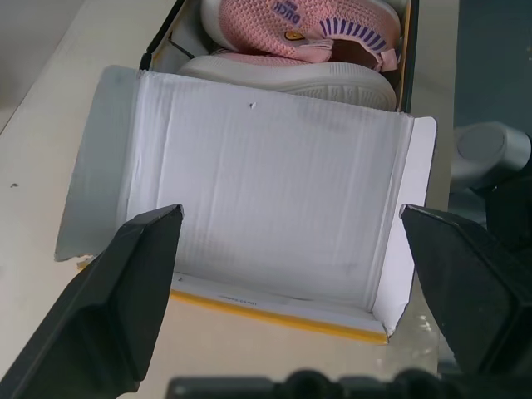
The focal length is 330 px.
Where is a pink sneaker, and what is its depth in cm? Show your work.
Pixel: (298, 29)
Opposite edges: (209, 35), (399, 35)
Apparent size = 399 - 209 = 190 px
Real size ~ 14.3 cm
Depth = focal length * real size / apparent size = 330 * 14.3 / 190 = 24.8 cm
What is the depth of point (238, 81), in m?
0.225
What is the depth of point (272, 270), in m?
0.210
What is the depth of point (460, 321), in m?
0.072
